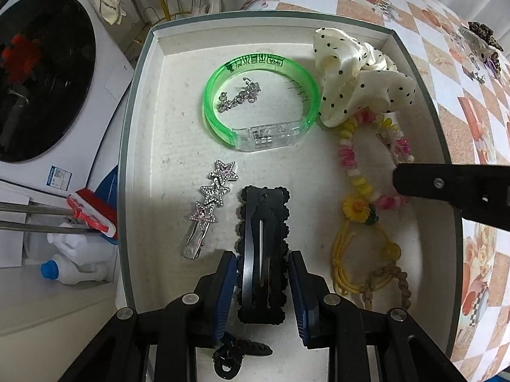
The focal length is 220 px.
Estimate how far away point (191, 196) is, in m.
0.13
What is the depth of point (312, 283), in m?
0.09
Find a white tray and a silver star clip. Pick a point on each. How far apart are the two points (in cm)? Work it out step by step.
White tray: pixel (170, 150), depth ≈ 13.7 cm
Silver star clip: pixel (213, 192), depth ≈ 13.1 cm
Gap across the image ≈ 4.4 cm
Depth gap = 13.7 − 13.1 = 0.6 cm
Distance = √(gap across the image² + depth gap²) = √(4.4² + 0.6²) = 4.4 cm
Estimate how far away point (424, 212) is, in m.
0.14
